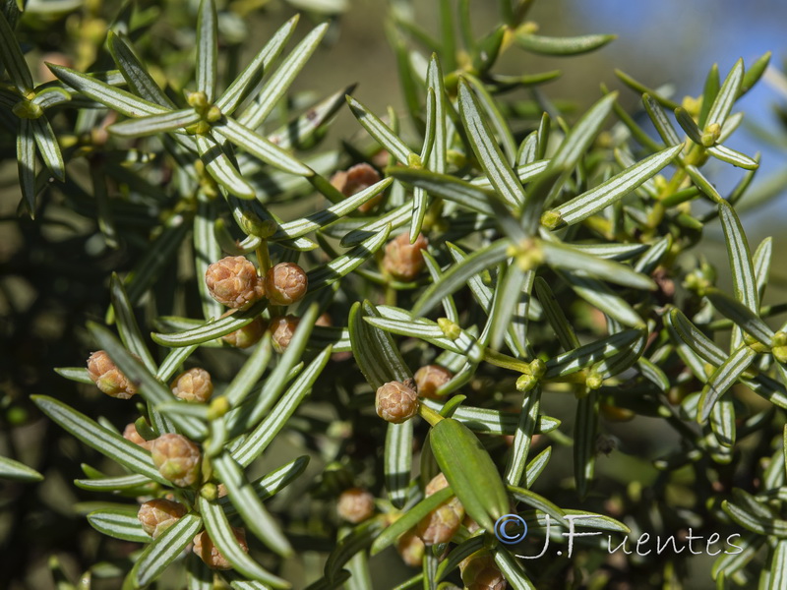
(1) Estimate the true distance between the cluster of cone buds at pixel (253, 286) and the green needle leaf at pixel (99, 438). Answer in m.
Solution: 0.019 meters.
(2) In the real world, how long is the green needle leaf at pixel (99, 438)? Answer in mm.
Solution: 14 millimeters.
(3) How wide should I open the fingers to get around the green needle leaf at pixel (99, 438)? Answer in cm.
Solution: 0.2 centimeters.
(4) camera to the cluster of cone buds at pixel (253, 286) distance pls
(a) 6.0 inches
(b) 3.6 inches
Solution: (b)
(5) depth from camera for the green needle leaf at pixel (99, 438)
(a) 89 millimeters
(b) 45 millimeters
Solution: (a)
